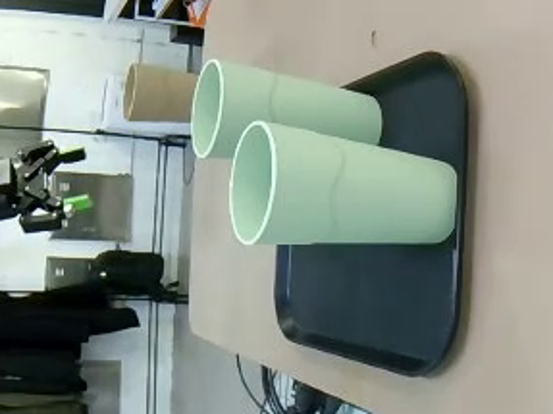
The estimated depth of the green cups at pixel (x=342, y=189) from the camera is 47.1cm.
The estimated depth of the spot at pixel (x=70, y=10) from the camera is 429.0cm.
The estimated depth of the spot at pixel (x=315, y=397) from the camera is 97.5cm.
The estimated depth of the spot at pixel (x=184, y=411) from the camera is 422.9cm.
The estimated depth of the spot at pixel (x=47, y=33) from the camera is 419.1cm.
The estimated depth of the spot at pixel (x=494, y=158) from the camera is 49.0cm.
